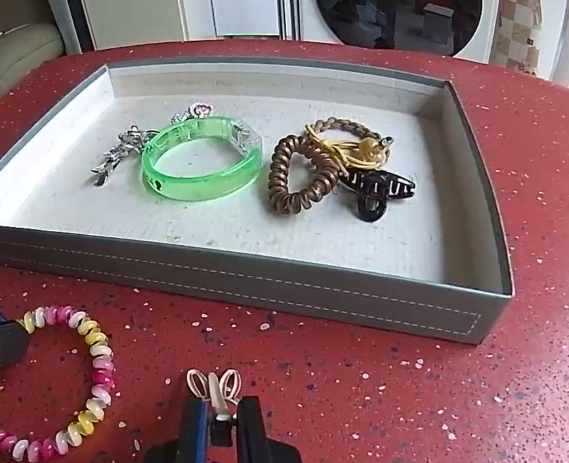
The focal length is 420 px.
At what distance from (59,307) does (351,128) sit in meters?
0.218

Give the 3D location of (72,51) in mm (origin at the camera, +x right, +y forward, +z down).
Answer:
(-559, 984, -534)

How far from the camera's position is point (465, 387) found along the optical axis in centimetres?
15.9

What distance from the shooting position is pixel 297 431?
0.146 m

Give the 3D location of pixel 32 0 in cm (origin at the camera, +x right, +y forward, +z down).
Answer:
(-73.5, 99.5, -78.0)

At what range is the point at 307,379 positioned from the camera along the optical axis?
161 mm

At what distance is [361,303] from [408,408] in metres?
0.047

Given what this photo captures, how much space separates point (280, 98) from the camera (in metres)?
0.329

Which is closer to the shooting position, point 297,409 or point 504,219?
point 297,409

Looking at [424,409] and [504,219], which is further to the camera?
[504,219]

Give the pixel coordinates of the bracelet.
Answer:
(101, 365)

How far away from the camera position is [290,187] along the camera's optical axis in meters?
0.242

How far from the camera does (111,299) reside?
0.622 feet

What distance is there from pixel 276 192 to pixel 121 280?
0.092 metres

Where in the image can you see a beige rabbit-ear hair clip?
(214, 385)

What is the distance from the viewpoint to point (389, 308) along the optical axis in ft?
0.548

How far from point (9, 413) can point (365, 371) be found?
0.521ft

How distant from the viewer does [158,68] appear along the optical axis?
1.072 feet

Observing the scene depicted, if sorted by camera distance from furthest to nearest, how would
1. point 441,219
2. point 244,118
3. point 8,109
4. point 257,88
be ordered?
point 8,109 > point 257,88 > point 244,118 > point 441,219
